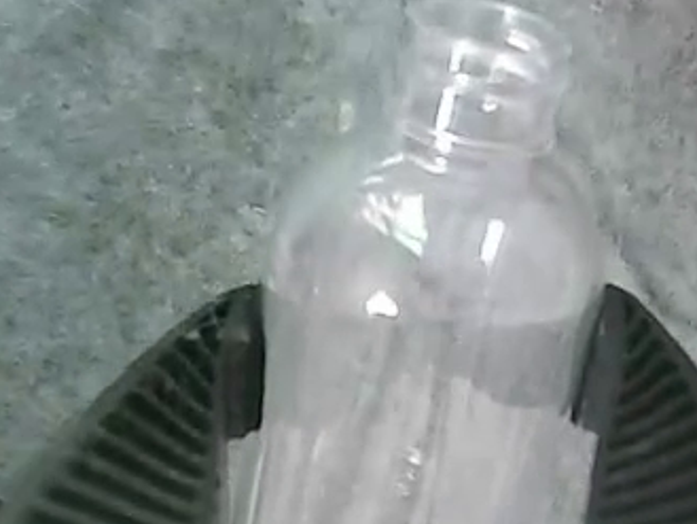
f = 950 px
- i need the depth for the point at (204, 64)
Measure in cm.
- 23.3 cm
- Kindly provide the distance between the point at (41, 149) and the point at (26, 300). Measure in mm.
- 40 mm
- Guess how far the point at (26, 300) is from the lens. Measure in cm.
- 25.8 cm
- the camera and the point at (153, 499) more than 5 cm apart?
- yes
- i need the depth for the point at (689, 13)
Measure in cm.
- 21.8 cm
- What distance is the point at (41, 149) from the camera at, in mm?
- 245 mm
